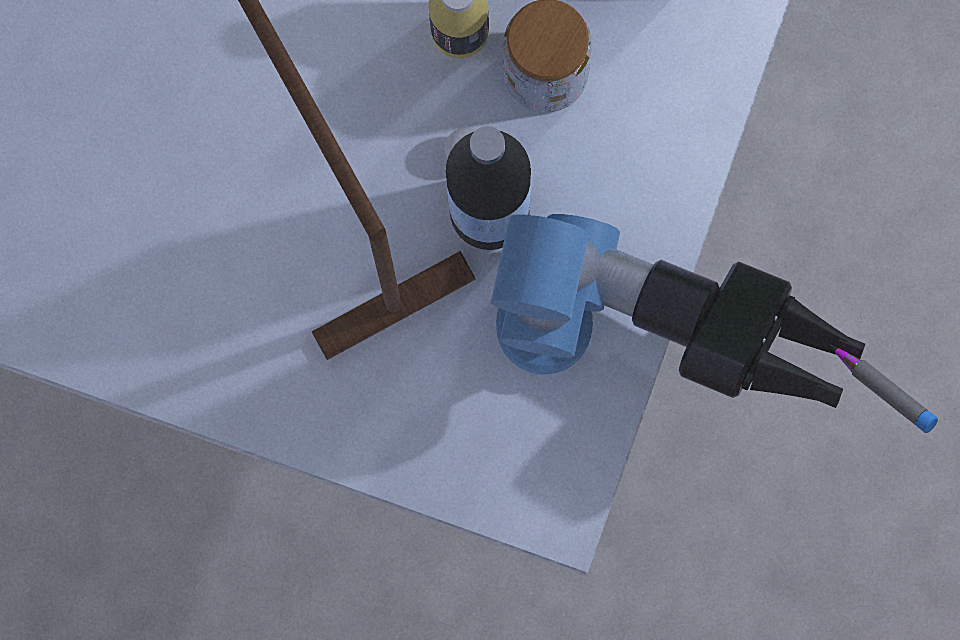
Question: For this image, determine the depth of the bottle at (x=487, y=186). [feet] Leave out the unit.
Answer: 9.0

Question: please estimate depth for pixel (x=603, y=280)
[feet] Leave out the unit.
Answer: 9.3

Question: Range to the marker at (x=888, y=391) in feet? Leave out the unit.
Answer: 9.2

Question: How far is the jar at (x=546, y=55) from me, looking through this camera in feet? Leave out the unit.
Answer: 9.3

